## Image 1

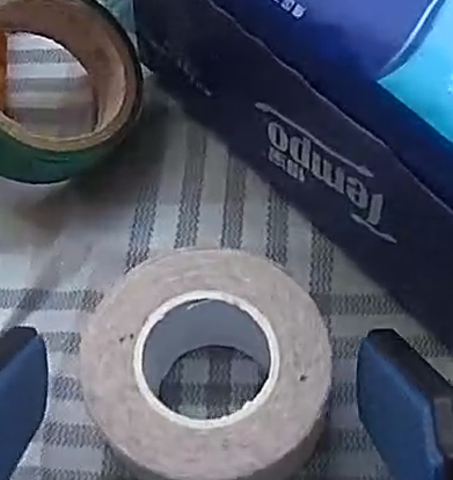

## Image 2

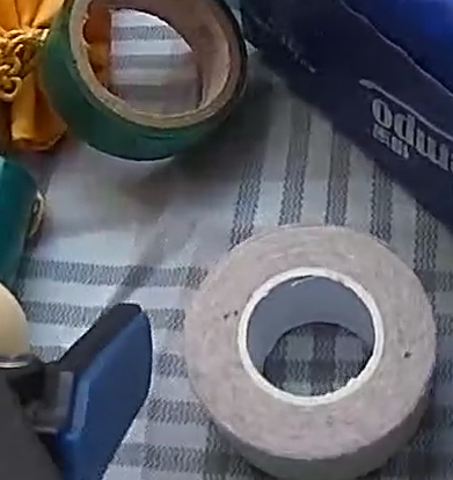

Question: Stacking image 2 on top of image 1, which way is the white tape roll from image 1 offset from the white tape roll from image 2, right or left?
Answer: left

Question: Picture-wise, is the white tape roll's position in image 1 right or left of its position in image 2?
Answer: left

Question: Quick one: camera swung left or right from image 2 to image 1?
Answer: right

